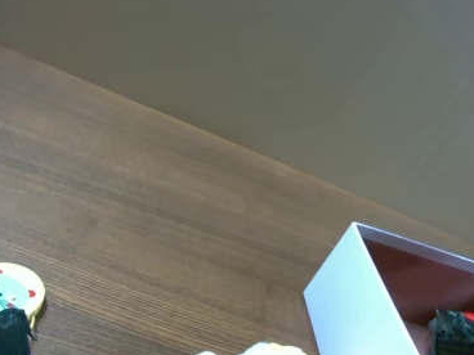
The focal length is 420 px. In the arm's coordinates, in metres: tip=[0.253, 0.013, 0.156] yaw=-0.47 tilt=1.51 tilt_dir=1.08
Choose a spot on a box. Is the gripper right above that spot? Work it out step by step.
Box: pixel (356, 297)
Spot straight below the gripper: below the picture
Gap right in the picture ~ 0.144 m
Gap up in the picture ~ 0.164 m
Picture right, in the arm's axes = (cos(yaw), sin(yaw)) = (cos(-0.47), sin(-0.47)) = (0.892, -0.453)
Picture up, in the arm's axes = (-sin(yaw), cos(yaw)) = (0.453, 0.892)
Move = gap right * picture right + gap up * picture up = 0.144 * (0.892, -0.453) + 0.164 * (0.453, 0.892) = (0.203, 0.081) m
Goal = tip + move = (0.253, 0.013) + (0.203, 0.081) = (0.456, 0.094) m
Distance to move = sqrt(0.203**2 + 0.081**2) = 0.219 m
Lined up (within 0.02 m)? 0.219 >= 0.02, so no
